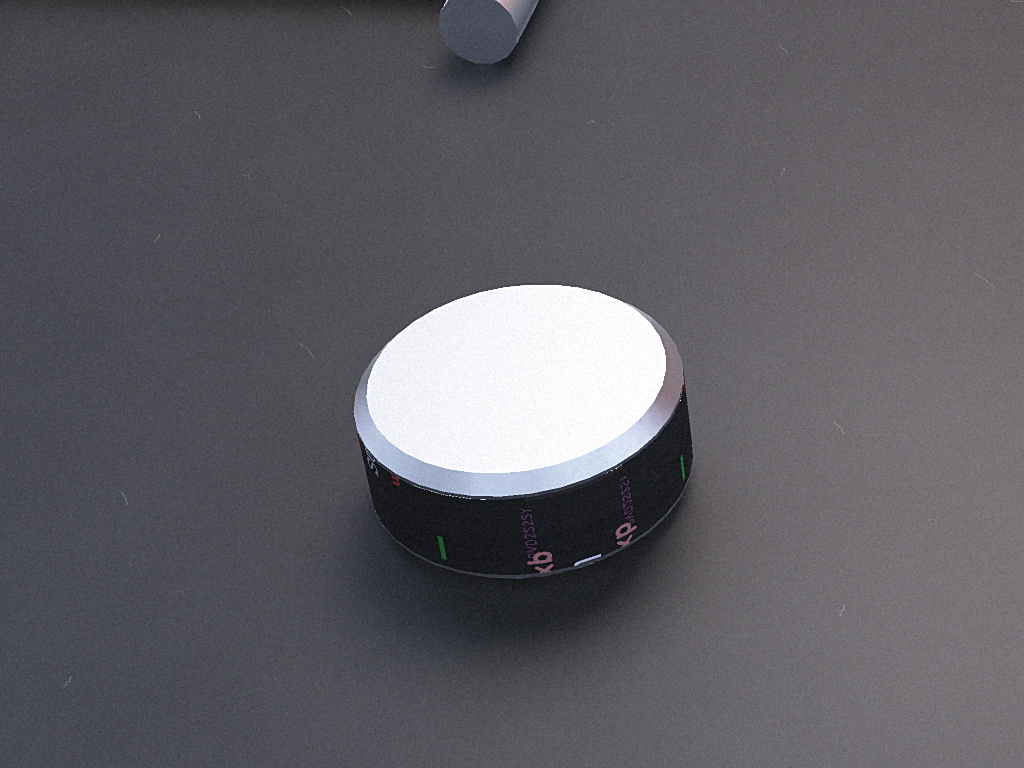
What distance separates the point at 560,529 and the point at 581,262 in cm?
13.8

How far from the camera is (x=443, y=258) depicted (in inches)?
30.06

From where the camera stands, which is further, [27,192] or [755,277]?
[27,192]

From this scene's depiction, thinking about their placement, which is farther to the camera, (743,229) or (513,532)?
(743,229)

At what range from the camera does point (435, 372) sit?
663 millimetres

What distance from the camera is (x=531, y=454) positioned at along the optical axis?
63.2 cm

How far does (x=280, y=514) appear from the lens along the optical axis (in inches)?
26.83

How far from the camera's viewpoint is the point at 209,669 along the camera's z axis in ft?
2.094

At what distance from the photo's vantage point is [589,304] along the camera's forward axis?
677 millimetres

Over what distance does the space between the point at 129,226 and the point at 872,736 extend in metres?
0.318

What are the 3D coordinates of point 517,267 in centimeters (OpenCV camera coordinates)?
(0.2, -3.4, 75.5)

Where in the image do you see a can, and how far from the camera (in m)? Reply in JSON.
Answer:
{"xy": [525, 431], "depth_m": 0.639}

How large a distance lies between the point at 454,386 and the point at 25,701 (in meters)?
0.133

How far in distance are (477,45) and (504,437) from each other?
240mm

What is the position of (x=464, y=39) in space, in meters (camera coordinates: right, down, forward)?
(-0.016, -0.113, 0.844)

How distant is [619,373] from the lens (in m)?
0.652

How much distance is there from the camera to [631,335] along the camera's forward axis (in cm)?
66.4

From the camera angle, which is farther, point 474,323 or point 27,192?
point 27,192
